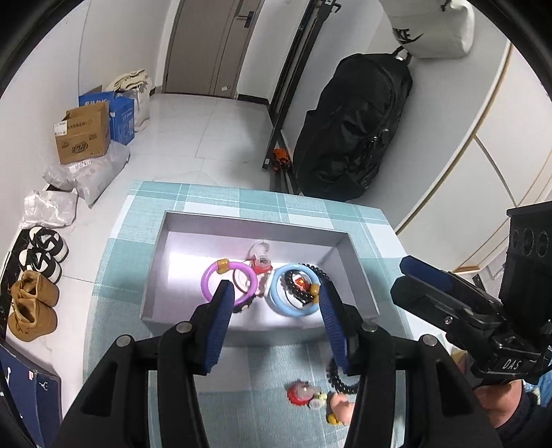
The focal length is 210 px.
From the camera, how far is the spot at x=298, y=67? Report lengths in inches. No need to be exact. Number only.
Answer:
28
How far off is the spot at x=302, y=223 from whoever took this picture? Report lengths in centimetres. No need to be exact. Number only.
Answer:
30
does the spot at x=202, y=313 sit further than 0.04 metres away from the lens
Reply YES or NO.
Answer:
YES.
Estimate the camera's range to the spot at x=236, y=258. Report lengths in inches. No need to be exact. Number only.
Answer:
9
